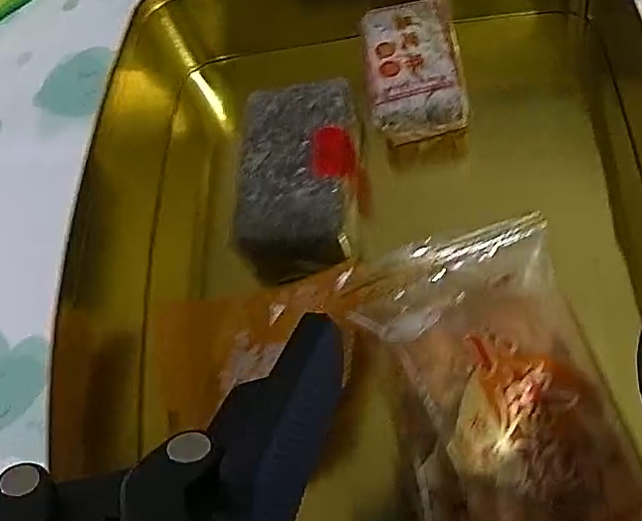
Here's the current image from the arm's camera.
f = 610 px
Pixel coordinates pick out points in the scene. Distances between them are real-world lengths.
**How far is pixel (x=31, y=27) located from pixel (x=8, y=416)?**
21.8 cm.

**Depth estimate for pixel (x=313, y=490), please.**
17.8 cm.

**Does pixel (x=31, y=27) fall at a range of less than 50 cm from the camera? True or false?**
True.

**Where along the depth axis is pixel (x=444, y=413), counting from the camera?**
13.2 cm.

**In terms of distance from the camera, does pixel (x=236, y=221) exceed pixel (x=8, y=416)? True or false?**
False.

**Please tell me the depth of pixel (x=273, y=260) as seen from the camera.**
19.1 cm.

**Depth of pixel (x=205, y=361) from the viewer?**
17.6 cm.

